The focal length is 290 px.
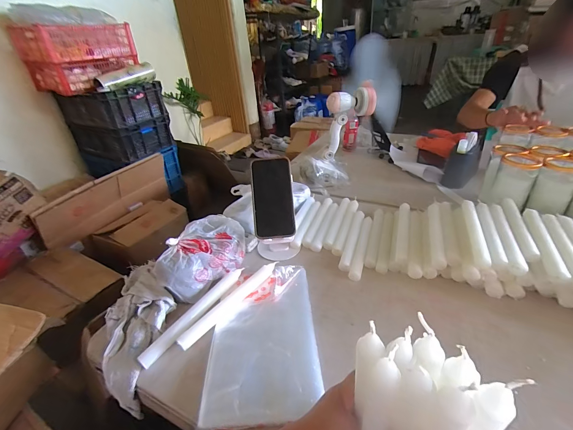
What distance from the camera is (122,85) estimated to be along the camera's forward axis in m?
1.73

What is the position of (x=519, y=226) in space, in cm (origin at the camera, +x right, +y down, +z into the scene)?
(42.2, 2.1, 52.0)

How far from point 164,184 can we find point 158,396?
1658 mm

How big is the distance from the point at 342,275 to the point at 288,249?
13.7 centimetres

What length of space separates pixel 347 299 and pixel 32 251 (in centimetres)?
156.7

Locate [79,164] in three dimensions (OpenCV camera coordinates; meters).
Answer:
(-1.678, -0.411, 2.322)

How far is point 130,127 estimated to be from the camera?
170.8 centimetres

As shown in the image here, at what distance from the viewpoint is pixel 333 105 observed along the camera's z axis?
0.78 metres

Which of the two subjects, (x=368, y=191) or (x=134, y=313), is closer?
(x=134, y=313)

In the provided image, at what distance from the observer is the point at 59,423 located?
2.017ft

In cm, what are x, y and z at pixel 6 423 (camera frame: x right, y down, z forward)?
(-48.5, 36.1, 49.7)

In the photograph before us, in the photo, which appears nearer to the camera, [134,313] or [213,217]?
[134,313]

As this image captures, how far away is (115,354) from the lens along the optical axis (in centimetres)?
43.7

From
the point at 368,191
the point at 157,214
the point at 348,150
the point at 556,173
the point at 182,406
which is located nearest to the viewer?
the point at 182,406

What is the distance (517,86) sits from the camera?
117.7 centimetres

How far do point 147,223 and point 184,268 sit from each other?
1.09 meters

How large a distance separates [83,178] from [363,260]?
203.5 cm

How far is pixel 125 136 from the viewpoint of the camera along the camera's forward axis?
1696mm

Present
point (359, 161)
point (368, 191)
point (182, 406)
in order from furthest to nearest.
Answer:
1. point (359, 161)
2. point (368, 191)
3. point (182, 406)

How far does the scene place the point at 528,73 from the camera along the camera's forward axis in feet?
3.77

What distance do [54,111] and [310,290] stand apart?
242.9cm

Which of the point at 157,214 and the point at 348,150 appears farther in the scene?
the point at 157,214

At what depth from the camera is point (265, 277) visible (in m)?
0.54
